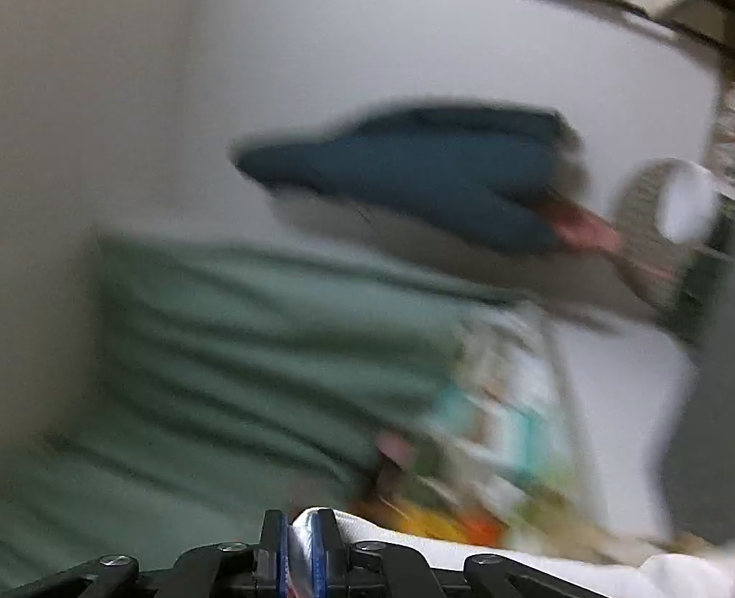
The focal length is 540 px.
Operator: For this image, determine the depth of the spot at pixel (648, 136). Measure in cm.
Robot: Maybe 162.4 cm.
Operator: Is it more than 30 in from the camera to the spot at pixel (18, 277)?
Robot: yes
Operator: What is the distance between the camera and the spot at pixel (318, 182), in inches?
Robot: Its depth is about 61.0 in.
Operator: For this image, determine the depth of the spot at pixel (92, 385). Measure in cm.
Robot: Around 170.6 cm.
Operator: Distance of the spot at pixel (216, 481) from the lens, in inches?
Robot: Approximately 59.8 in.
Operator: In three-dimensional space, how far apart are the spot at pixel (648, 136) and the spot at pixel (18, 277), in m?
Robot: They're about 2.023 m apart.
